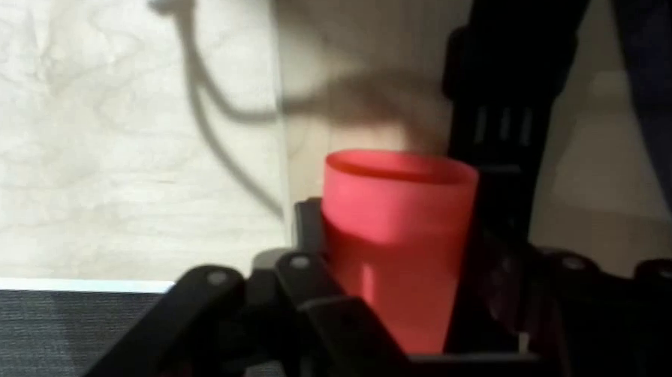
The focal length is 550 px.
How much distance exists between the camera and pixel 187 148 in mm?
247

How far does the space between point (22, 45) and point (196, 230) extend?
0.112 meters

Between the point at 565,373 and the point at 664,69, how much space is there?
0.114 meters

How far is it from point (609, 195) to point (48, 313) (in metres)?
1.179

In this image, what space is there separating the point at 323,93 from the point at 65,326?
115.5cm

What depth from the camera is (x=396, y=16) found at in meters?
0.154

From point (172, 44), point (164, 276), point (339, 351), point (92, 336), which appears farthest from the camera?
point (92, 336)

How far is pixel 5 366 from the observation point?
1164 millimetres

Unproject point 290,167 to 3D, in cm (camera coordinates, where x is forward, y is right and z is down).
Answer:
(17.0, -1.4, -0.7)

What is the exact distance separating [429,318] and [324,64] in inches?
3.11

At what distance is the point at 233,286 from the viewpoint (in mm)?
114

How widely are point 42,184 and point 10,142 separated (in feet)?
0.077

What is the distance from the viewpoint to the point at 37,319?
111.1 cm

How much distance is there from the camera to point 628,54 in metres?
0.163

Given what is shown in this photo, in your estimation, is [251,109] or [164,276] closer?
[251,109]

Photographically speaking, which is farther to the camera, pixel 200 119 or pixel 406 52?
pixel 200 119

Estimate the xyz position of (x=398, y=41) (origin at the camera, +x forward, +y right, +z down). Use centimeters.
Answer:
(15.7, 1.7, -4.1)

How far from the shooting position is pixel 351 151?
0.529 feet

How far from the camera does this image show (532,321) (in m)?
0.113

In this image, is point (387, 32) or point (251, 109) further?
point (251, 109)

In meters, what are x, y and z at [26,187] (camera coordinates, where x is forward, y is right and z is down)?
(0.252, -0.147, -0.001)

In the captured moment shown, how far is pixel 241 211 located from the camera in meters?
0.259

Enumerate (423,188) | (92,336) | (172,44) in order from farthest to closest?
(92,336), (172,44), (423,188)
